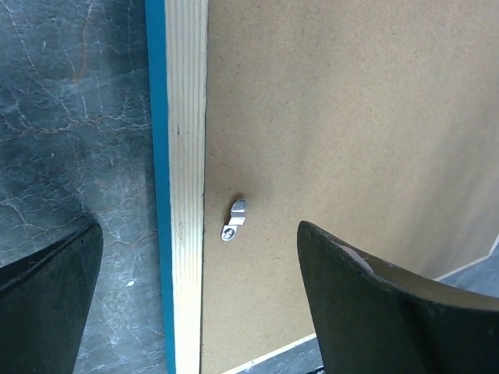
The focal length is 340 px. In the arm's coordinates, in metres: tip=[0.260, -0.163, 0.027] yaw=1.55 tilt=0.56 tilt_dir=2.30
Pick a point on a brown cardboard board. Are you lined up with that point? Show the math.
Brown cardboard board: pixel (368, 91)
Going straight down, the gripper lands at: (198, 230)
Offset right in the picture ~ 0.086 m
Offset up in the picture ~ 0.052 m
Picture right, in the arm's axes = (cos(yaw), sin(yaw)) = (cos(1.55), sin(1.55)) = (0.021, 1.000)
Picture up, in the arm's axes = (-sin(yaw), cos(yaw)) = (-1.000, 0.021)
Move = offset right * picture right + offset up * picture up = 0.086 * (0.021, 1.000) + 0.052 * (-1.000, 0.021) = (-0.050, 0.087) m
New position = tip + move = (0.260, -0.163) + (-0.050, 0.087) = (0.210, -0.076) m
Length of the move = sqrt((-0.050)**2 + 0.087**2) = 0.100 m
Lined up (within 0.02 m)? 0.100 >= 0.02, so no
